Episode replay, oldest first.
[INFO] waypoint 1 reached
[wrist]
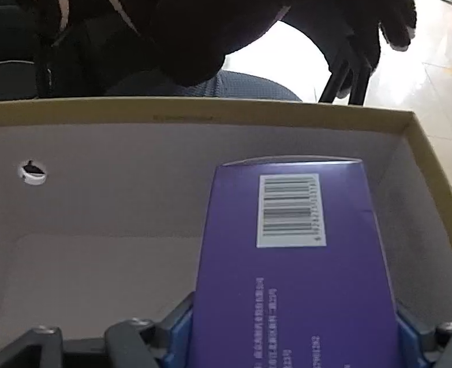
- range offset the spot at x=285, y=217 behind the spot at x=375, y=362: 1.8 inches
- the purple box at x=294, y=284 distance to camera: 4.6 inches
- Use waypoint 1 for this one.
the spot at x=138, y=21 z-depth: 27.3 inches
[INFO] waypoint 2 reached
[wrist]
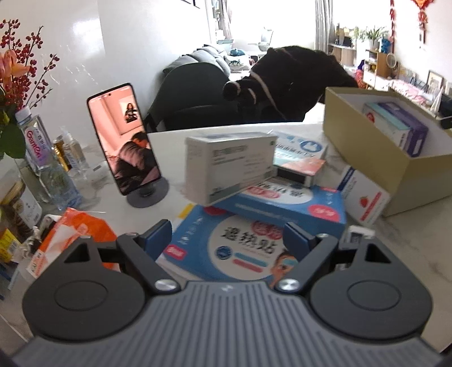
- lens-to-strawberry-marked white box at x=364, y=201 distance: 9.7 inches
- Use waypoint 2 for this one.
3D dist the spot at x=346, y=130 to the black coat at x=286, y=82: 25.4 inches
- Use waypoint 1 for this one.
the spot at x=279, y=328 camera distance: 4.2 inches
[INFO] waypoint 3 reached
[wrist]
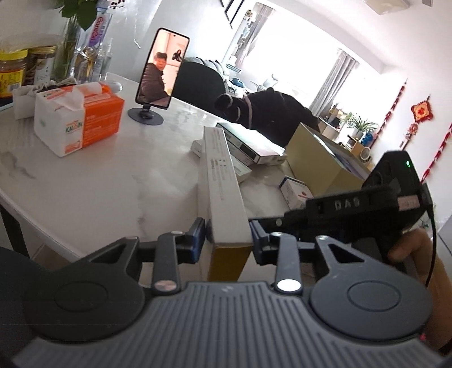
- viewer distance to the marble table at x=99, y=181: 9.1 inches
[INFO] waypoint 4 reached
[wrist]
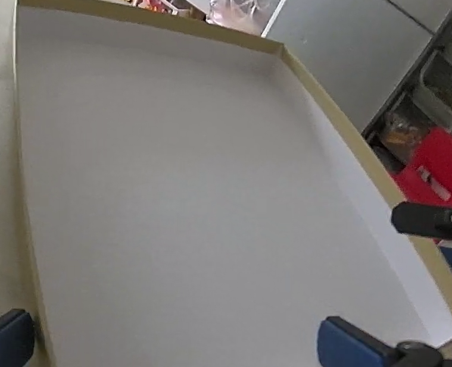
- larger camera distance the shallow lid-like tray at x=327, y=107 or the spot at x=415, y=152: the spot at x=415, y=152
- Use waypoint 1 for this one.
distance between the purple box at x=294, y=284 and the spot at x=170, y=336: 1.5 inches
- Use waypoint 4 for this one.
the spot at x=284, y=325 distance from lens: 8.1 inches
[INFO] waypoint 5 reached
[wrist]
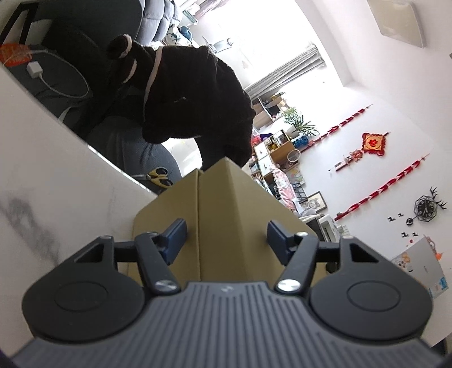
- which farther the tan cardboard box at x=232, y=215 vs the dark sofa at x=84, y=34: the dark sofa
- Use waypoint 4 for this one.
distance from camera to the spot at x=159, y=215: 8.7 inches
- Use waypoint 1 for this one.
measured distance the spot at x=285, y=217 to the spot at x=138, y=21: 25.6 inches
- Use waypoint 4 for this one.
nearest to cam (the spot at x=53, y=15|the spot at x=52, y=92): the spot at x=52, y=92
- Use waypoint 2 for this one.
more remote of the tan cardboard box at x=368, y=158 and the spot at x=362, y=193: the tan cardboard box at x=368, y=158
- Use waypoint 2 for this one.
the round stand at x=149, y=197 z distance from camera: 14.1 inches
